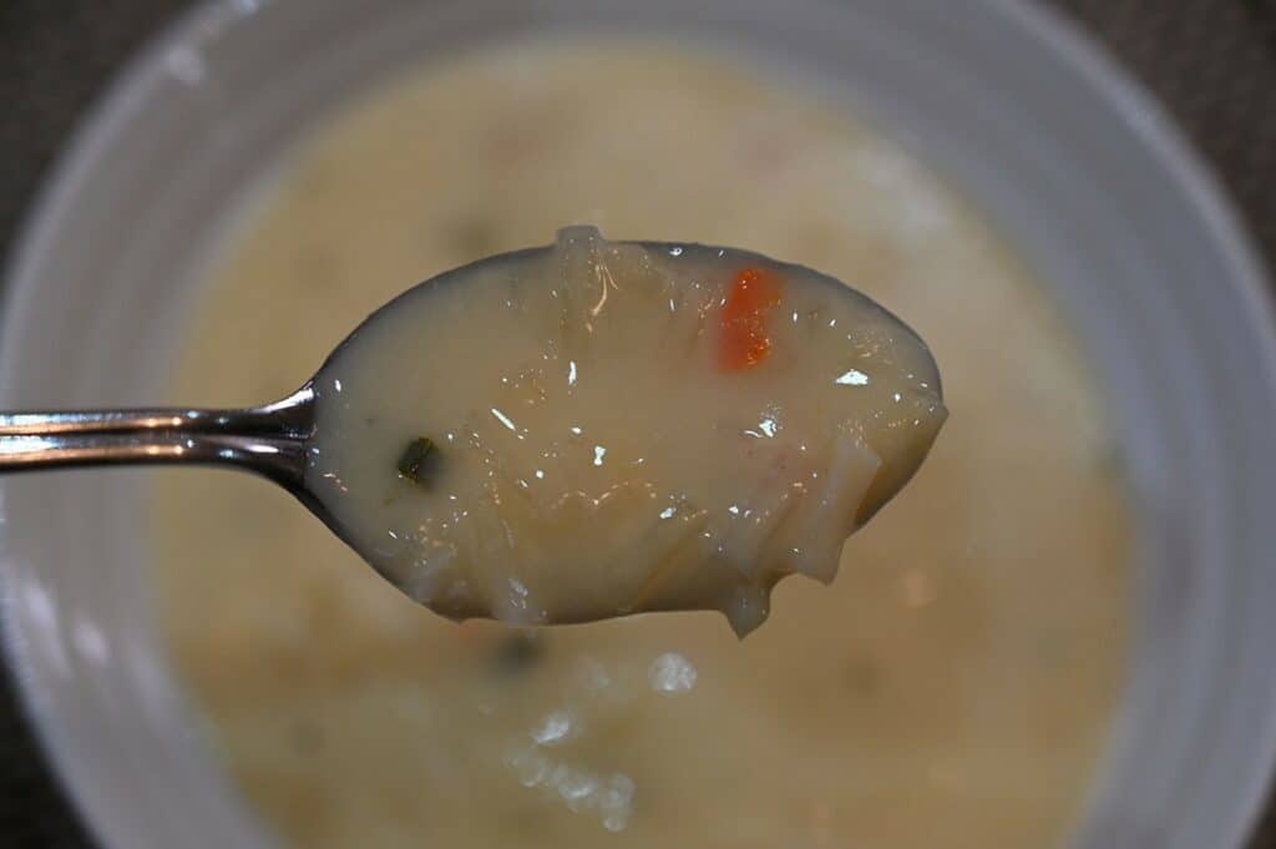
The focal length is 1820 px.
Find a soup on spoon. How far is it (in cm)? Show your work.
Pixel: (618, 431)
Edge pixels: (312, 458), (940, 402)
Size in the image = √((940 - 312)² + (458 - 402)²) = 630 px
Physical size ≈ 6.0 cm
Distance from the camera = focal length · physical size / size in the image = 1820 · 6.0 / 630 = 17.3 cm
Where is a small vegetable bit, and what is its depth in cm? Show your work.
Pixel: (747, 319)
Edge pixels: (734, 370), (759, 268)
Size in the image = √((759 - 734)² + (370 - 268)²) = 105 px
Physical size ≈ 1.0 cm
Distance from the camera = focal length · physical size / size in the image = 1820 · 1.0 / 105 = 17.3 cm
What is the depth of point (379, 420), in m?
0.177
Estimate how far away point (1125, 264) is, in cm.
24.6
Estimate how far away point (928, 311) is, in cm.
25.0
